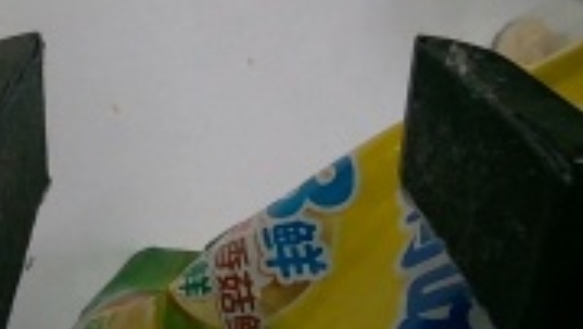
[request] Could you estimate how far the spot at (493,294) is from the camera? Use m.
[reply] 0.084 m
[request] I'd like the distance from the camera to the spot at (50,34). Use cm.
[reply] 21.7 cm
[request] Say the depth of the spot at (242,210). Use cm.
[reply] 24.0 cm
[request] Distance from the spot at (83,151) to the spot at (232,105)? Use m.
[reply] 0.063 m
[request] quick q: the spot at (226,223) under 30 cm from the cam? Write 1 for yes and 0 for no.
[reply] 1
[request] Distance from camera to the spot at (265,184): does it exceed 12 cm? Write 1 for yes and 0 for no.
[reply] 1
